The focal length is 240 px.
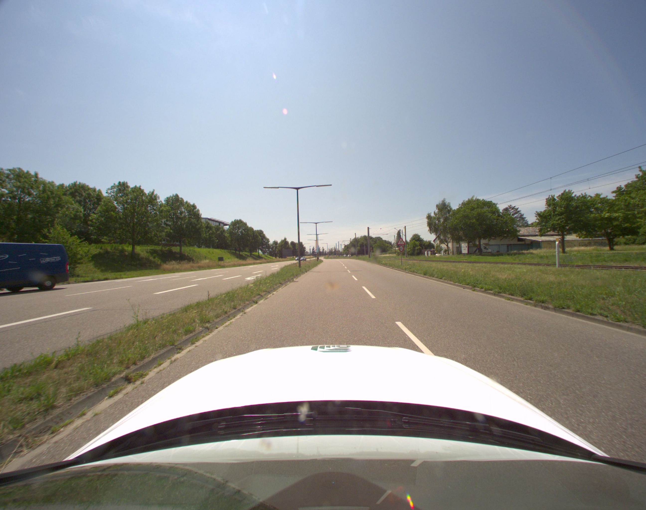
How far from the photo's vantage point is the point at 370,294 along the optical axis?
8818mm

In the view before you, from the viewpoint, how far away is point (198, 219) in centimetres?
4349

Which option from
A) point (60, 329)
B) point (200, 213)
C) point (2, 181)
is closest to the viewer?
point (60, 329)

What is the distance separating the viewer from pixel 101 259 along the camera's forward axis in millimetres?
28542

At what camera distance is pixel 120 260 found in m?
29.7

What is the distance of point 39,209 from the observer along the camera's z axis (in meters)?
25.3

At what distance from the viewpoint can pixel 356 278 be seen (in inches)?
590

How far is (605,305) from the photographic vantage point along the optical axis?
17.2 ft

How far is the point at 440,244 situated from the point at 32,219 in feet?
234

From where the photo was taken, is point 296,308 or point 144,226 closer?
point 296,308

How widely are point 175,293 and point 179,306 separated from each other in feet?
14.1

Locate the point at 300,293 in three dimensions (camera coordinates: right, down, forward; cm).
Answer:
(-109, 156, 960)

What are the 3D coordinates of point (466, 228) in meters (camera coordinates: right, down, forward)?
(27.32, -4.81, 47.49)

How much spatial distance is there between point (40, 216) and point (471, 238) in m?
68.2

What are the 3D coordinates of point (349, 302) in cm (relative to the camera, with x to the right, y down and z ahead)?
(69, 149, 746)

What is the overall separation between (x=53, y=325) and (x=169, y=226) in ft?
138

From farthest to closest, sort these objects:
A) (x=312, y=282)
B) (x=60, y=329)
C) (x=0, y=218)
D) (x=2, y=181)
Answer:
(x=2, y=181), (x=0, y=218), (x=312, y=282), (x=60, y=329)

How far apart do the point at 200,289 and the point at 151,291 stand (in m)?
2.15

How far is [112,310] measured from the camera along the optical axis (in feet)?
23.2

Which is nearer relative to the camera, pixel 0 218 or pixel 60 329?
pixel 60 329

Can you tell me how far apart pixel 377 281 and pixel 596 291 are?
7989 millimetres

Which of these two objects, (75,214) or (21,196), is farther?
(75,214)

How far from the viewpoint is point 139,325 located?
463cm
